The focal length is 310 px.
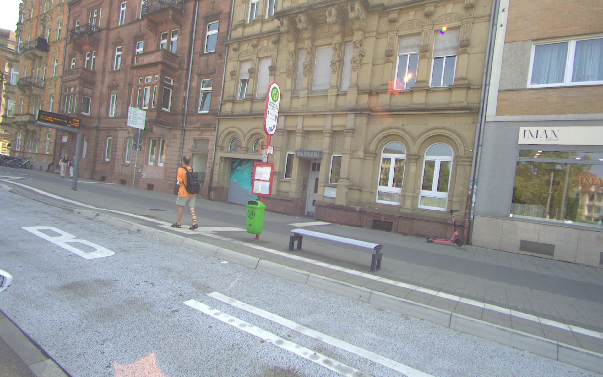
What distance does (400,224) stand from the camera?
12362 mm

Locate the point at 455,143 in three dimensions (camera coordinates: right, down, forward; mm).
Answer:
(5833, -1973, 11815)

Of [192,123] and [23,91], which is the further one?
[23,91]

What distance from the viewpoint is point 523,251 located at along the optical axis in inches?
407

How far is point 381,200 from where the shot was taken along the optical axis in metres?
13.4

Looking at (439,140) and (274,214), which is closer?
(439,140)

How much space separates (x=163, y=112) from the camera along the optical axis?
19595mm

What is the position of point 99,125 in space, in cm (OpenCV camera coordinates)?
(-1678, -567, 2558)

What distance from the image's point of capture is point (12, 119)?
36.2 meters

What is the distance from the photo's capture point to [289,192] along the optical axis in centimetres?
1504

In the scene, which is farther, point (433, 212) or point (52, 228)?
point (433, 212)

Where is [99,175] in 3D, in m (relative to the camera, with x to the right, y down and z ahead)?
(-16.59, -1.69, 25.24)

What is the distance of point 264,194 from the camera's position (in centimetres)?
710

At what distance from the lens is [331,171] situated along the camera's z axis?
1433cm

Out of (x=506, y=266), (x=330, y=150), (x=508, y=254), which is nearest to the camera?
(x=506, y=266)

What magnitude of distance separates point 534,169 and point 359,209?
917cm

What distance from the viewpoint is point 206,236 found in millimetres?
6859

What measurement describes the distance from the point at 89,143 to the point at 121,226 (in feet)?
77.1

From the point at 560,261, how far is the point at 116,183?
26630 millimetres

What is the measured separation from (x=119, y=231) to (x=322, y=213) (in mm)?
8469

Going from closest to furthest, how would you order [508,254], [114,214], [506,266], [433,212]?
[506,266], [114,214], [508,254], [433,212]

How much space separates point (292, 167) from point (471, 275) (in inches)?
430

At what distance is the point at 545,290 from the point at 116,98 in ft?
102
